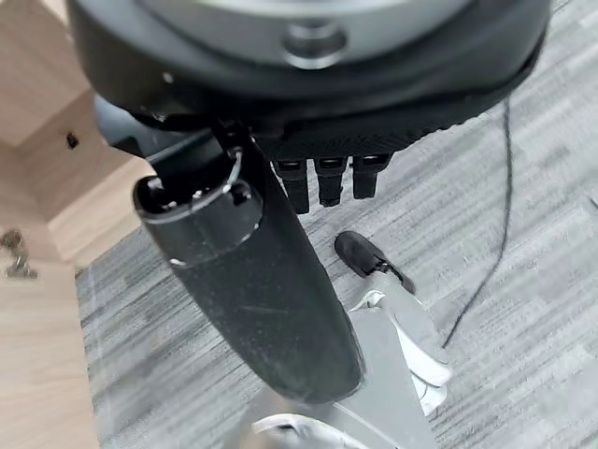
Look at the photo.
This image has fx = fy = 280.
**Question:** Between the surface at column 548, row 50 and the surface at column 292, row 398, what's closest to the camera?
**Answer:** the surface at column 292, row 398

**Question:** distance camera the surface at column 156, row 224
**Answer:** 6.0 cm

**Question:** Which of these two is further from the camera: the surface at column 380, row 430, the surface at column 516, row 254?
**Answer:** the surface at column 516, row 254

